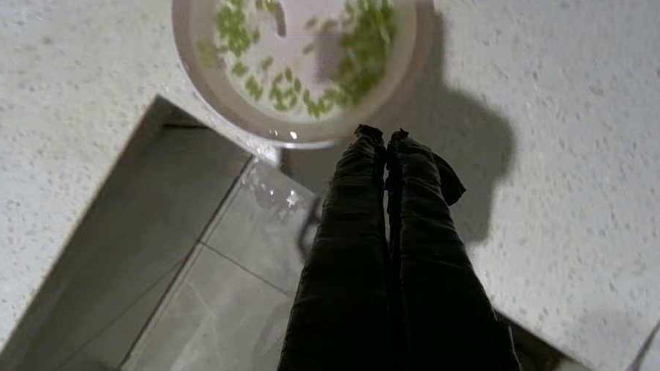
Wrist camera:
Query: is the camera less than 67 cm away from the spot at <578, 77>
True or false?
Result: True
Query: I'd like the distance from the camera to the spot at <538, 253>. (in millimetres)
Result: 277
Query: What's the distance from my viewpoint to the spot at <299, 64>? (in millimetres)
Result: 252
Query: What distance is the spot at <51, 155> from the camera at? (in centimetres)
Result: 26.5
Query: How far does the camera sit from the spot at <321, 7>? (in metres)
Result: 0.249
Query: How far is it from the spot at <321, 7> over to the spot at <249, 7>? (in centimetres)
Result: 3.7
